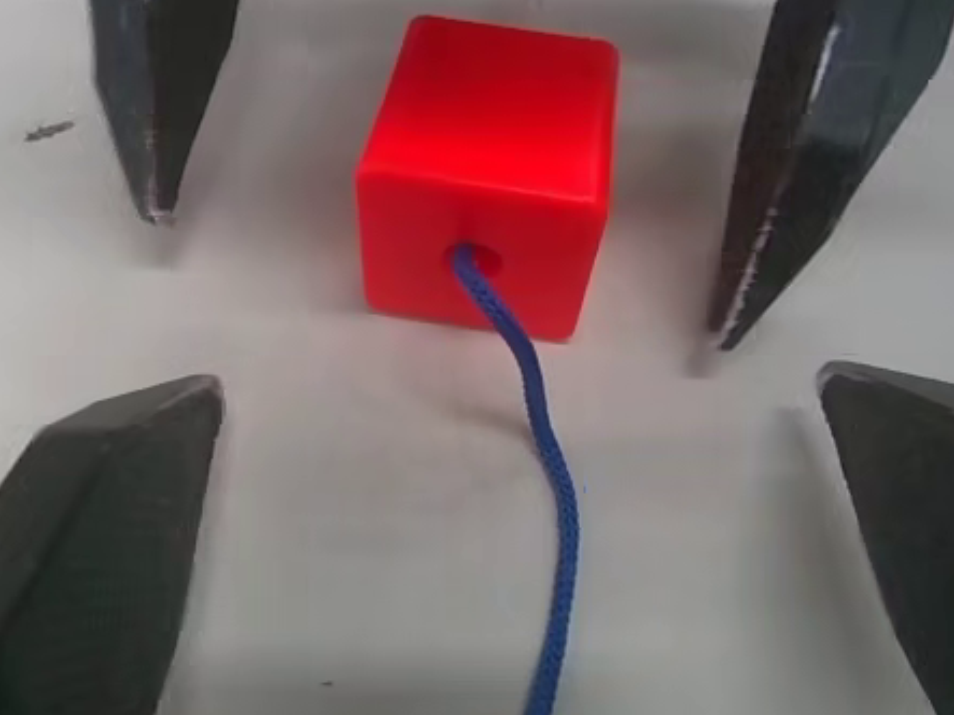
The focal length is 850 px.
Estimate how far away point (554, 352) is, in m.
0.115
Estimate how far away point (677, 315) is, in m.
0.118
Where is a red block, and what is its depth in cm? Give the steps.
Position in the image: (492, 143)
Endpoints: (364, 155), (609, 196)
Size in the image = √((609 − 364)² + (196 − 155)²) = 248 px
Actual size ≈ 2.8 cm
Depth = focal length × actual size / size in the image = 850 × 2.8 / 248 = 9.6 cm
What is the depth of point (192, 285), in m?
0.120
